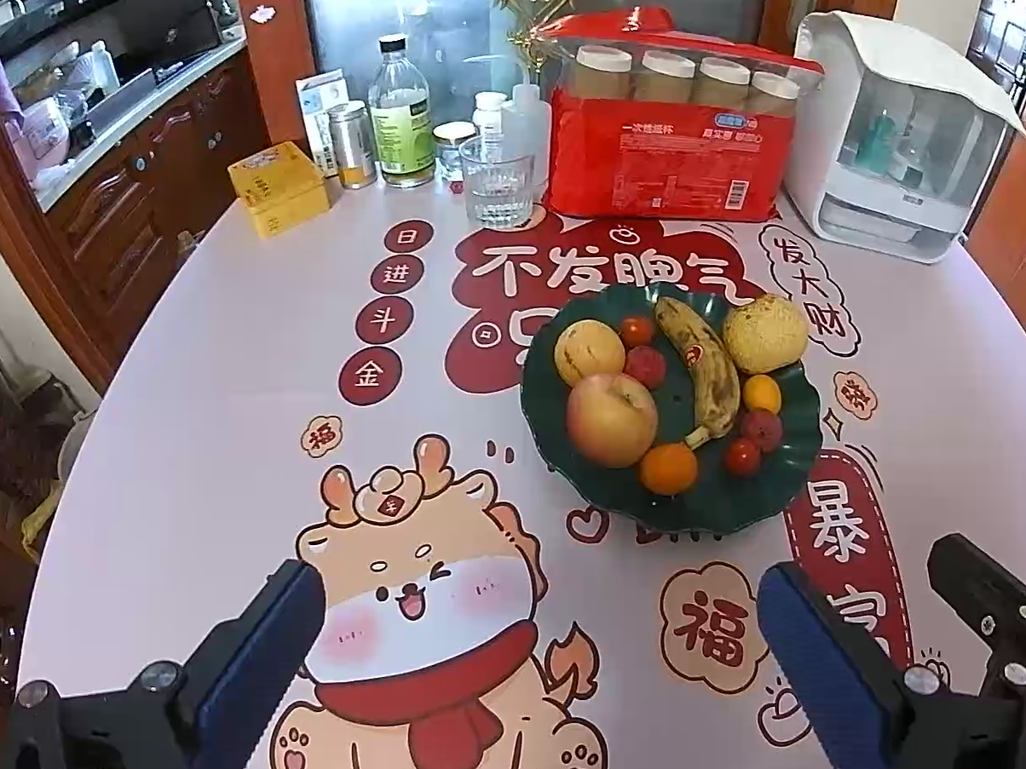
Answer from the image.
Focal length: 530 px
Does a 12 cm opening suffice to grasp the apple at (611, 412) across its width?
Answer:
yes
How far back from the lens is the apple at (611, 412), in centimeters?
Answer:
Approximately 33.2 cm.
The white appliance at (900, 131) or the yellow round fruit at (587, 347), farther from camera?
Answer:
The white appliance is deeper.
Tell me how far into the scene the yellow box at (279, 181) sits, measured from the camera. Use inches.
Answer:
About 21.5 in.
